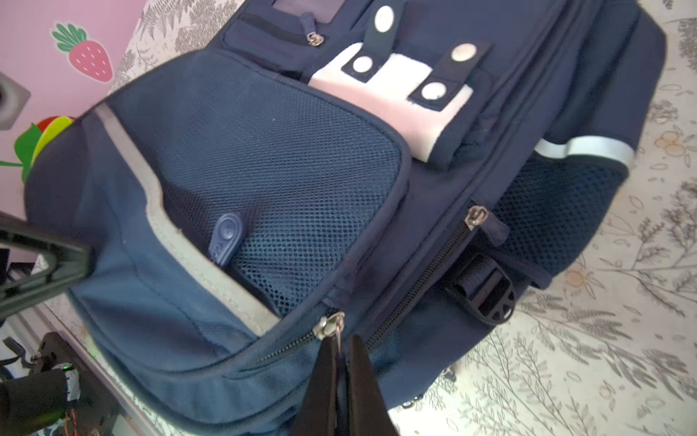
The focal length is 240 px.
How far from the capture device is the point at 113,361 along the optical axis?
0.13 metres

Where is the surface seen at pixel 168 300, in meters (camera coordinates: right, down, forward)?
(-0.083, 0.039, 0.115)

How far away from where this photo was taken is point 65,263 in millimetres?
124

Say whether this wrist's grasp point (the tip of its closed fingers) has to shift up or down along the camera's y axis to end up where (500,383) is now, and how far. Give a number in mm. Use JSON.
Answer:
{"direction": "down", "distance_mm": 68}

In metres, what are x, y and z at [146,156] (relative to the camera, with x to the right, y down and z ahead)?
(-0.120, -0.032, 0.148)

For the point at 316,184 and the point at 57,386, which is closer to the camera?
the point at 316,184

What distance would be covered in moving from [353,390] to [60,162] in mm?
227

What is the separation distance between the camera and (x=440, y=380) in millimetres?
192

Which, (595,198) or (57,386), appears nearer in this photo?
(595,198)

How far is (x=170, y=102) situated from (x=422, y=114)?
6.42 inches

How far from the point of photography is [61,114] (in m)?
0.47

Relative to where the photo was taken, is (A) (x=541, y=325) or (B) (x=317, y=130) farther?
(A) (x=541, y=325)

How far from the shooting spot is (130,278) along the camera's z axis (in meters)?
0.12

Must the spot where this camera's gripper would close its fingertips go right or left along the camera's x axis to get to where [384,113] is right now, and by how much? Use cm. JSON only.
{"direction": "right", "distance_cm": 2.3}

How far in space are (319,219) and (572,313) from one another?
197 mm

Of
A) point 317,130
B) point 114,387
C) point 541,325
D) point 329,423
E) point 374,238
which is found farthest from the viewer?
point 114,387

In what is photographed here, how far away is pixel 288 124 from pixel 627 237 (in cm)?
23.9

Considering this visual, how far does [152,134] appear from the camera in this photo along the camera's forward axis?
0.509ft

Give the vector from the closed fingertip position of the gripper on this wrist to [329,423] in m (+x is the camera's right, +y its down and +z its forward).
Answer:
(-0.003, -0.003, -0.036)

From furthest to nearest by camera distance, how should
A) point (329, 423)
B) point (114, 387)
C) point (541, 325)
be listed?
point (114, 387) > point (541, 325) > point (329, 423)

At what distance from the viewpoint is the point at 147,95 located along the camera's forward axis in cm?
17.4

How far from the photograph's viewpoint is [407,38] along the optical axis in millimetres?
148

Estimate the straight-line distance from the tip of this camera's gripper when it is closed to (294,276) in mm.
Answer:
33

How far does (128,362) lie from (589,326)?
10.88 inches

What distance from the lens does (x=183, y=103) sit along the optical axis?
16.0cm

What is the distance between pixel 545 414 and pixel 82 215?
1.052ft

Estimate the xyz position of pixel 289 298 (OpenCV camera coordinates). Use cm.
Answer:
(-2.1, 3.1, 9.4)
